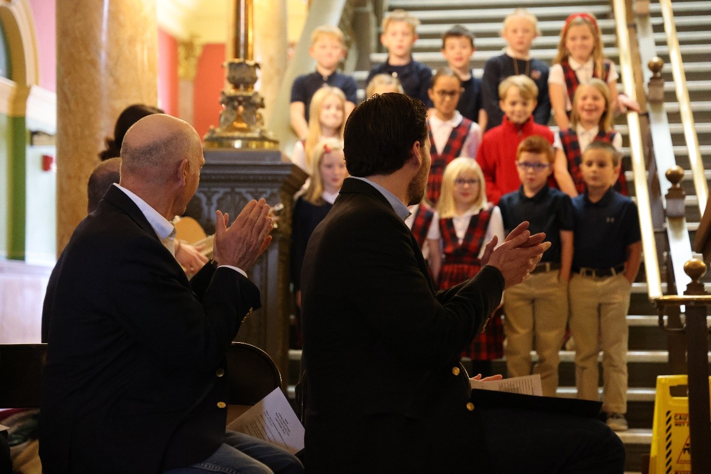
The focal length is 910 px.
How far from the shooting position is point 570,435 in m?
2.29

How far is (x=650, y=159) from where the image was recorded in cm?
604

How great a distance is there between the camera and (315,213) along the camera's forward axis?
5.26 meters

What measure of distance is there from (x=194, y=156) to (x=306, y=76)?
4.92 metres

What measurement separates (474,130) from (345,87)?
1318 mm

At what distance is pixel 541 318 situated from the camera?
5.18 meters

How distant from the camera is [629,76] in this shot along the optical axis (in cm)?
707

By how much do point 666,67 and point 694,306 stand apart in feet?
17.8

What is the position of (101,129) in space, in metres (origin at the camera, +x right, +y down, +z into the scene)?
(-1.48, -0.63, 5.29)

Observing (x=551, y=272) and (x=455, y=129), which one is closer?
(x=551, y=272)

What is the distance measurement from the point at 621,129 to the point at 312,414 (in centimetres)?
584

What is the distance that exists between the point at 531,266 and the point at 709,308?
142 inches

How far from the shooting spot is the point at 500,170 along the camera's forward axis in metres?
6.14

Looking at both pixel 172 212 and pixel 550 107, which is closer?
pixel 172 212

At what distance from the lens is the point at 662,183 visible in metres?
5.84

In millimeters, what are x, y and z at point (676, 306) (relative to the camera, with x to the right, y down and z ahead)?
(1731, 377, 4898)

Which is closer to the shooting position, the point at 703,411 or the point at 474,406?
the point at 474,406

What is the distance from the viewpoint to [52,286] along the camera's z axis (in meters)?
2.94

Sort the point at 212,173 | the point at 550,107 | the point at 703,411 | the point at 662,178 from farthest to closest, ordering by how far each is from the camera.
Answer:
the point at 550,107
the point at 662,178
the point at 212,173
the point at 703,411

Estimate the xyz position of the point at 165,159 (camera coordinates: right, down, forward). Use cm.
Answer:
(-50, -20, 241)

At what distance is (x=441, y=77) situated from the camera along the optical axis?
6.41 metres

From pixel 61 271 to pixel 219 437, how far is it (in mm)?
580

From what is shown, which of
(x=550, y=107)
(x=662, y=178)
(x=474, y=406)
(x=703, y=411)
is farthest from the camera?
(x=550, y=107)
